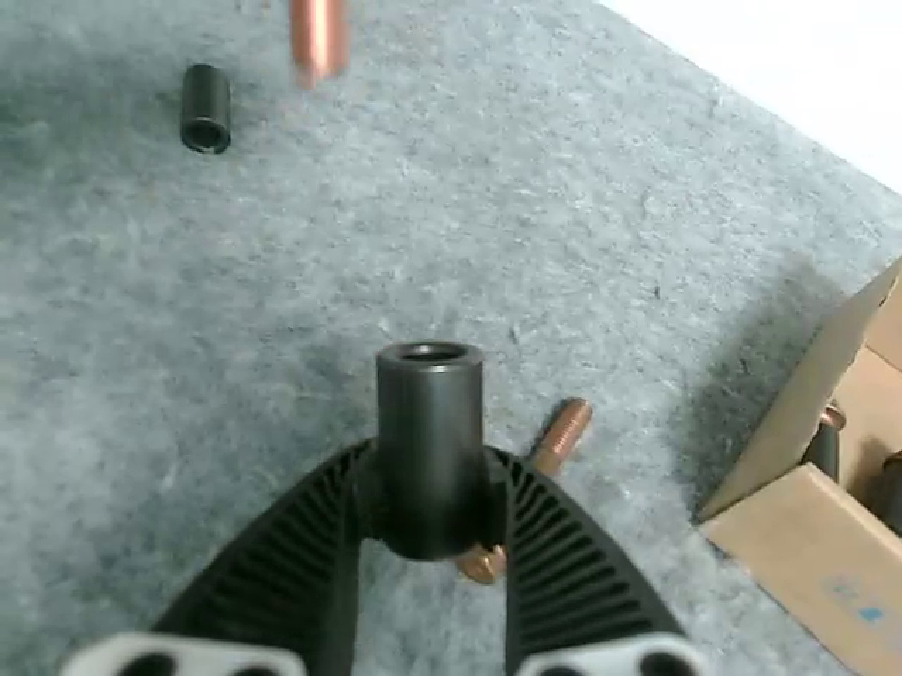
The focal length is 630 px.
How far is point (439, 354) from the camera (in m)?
0.119
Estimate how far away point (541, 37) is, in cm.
37.4
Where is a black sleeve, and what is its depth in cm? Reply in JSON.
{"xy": [431, 430], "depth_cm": 11.0}
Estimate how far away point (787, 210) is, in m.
0.340
